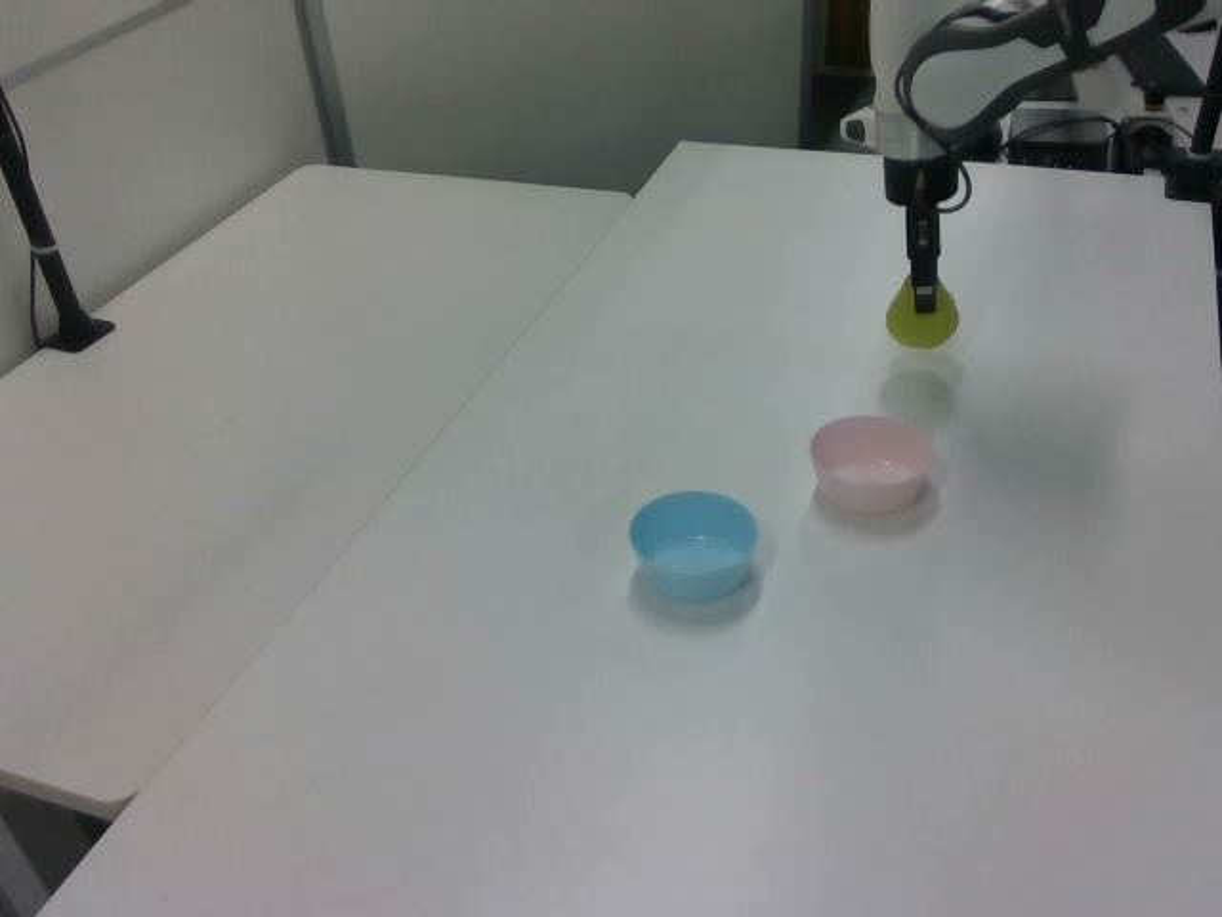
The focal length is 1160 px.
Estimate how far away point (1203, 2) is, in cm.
89.2
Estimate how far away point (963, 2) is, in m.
1.071
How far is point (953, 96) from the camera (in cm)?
100.4
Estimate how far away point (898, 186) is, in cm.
119.4
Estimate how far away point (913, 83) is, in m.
1.026
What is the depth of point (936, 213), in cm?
124.1
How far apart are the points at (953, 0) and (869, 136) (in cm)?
16.0
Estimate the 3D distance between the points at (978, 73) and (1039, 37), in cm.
5.5
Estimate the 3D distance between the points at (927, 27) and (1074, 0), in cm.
17.9
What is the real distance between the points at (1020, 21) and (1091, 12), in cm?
5.6
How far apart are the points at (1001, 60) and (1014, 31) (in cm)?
2.4
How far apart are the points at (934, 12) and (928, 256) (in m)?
0.238
